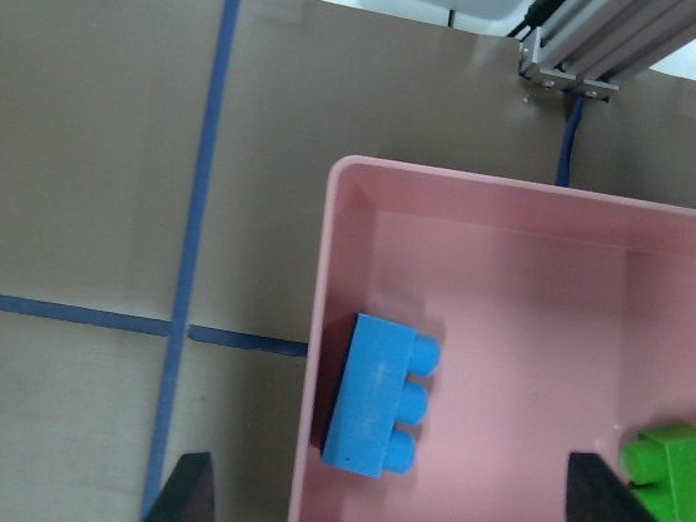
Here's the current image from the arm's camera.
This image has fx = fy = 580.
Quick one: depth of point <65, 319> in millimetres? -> 378
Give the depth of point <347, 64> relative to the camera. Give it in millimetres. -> 401
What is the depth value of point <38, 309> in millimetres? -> 377
